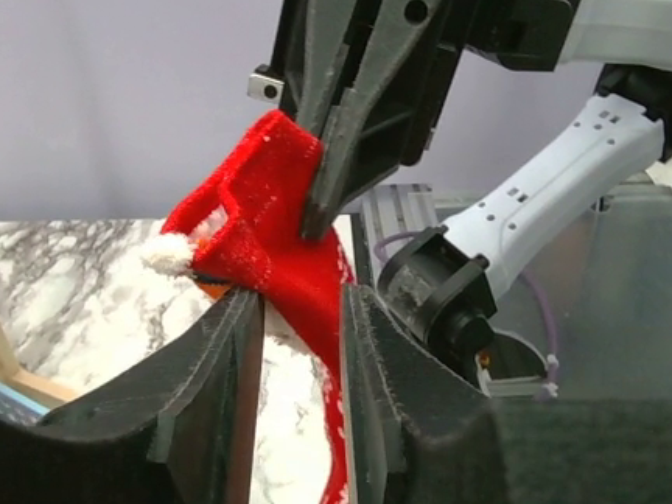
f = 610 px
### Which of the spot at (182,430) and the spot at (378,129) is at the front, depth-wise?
spot at (182,430)

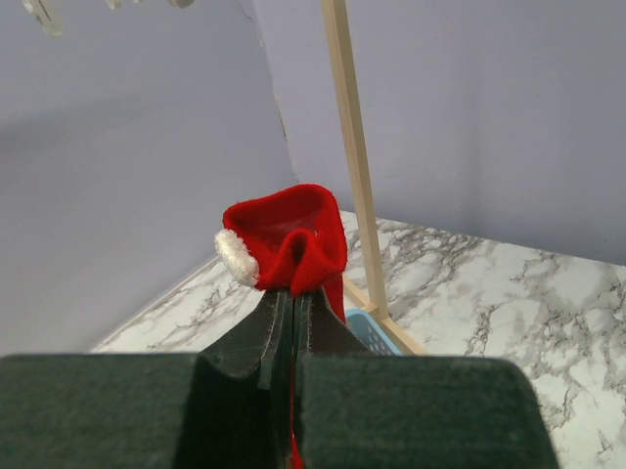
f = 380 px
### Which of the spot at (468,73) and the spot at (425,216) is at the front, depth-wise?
spot at (468,73)

